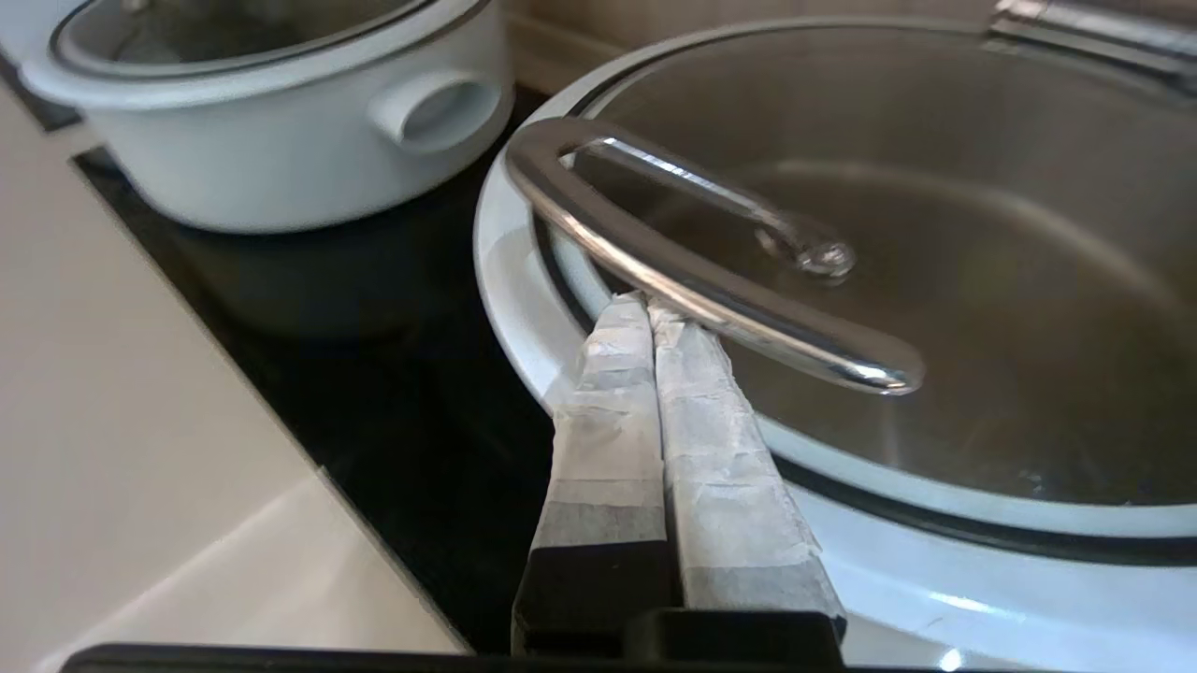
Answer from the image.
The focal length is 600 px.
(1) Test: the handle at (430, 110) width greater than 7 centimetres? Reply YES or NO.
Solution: NO
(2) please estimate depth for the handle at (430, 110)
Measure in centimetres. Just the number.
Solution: 39.9
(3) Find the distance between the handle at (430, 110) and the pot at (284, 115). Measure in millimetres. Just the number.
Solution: 89
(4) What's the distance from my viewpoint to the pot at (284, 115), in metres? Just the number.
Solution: 0.370
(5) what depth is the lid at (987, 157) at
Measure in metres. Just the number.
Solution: 0.334
